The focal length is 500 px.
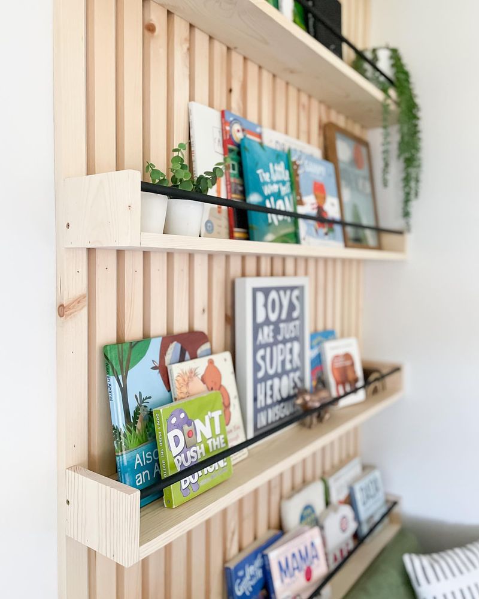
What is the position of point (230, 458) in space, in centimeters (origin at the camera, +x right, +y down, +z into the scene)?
(-2, 31, 99)

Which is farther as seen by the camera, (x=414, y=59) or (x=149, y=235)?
(x=414, y=59)

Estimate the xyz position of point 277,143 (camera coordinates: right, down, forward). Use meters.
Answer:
(0.09, -0.38, 1.23)

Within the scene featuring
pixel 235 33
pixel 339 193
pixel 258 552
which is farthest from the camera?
pixel 339 193

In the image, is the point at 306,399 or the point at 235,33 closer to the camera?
the point at 235,33

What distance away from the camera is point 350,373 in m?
1.52

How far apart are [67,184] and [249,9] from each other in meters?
0.47

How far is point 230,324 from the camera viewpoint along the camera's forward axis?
44.6 inches

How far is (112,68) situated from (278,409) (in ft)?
2.66

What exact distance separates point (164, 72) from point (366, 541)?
144 cm

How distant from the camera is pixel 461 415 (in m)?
1.55

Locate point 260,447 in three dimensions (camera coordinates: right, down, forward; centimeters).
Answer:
(5, 33, 114)

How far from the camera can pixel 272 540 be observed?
1.25m

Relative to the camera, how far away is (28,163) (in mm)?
742

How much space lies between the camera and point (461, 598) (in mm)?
1265

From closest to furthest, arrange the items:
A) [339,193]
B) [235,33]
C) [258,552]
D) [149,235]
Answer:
1. [149,235]
2. [235,33]
3. [258,552]
4. [339,193]

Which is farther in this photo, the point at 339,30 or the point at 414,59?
the point at 414,59

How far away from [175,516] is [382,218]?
1234 mm

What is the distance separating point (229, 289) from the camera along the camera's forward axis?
3.70 ft

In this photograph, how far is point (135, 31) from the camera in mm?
863

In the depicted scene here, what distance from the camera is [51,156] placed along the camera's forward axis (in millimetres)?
768

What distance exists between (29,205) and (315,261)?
917 millimetres

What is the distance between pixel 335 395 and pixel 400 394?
1.00 feet
